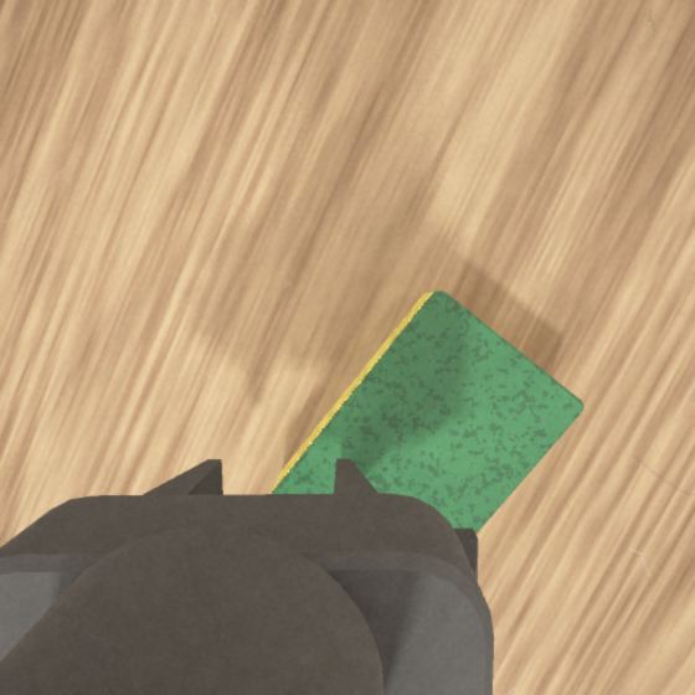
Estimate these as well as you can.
gripper pushed 0.04 meters where it points... still short of pixel x=97, y=134? Answer in JSON.
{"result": true}

Do you know how far the fingertips are from the sponge? Give it in m. Answer in JSON.
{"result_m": 0.058}

How much more forward travel do the fingers need to be level with pixel x=600, y=356? Give it in m. Answer in JSON.
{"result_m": 0.042}

do i go right to grab pixel x=600, y=356? Answer in JSON.
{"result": true}

Along the line the hand is pointing, how far ahead of the fingertips does pixel x=153, y=441 lie? Give it in m. Answer in JSON.
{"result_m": 0.049}

Should you shift left or right to be lined up with pixel x=153, y=441? Answer in JSON.
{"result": "left"}

Gripper needs to go left or right to reach pixel x=97, y=134? Answer in JSON.
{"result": "left"}

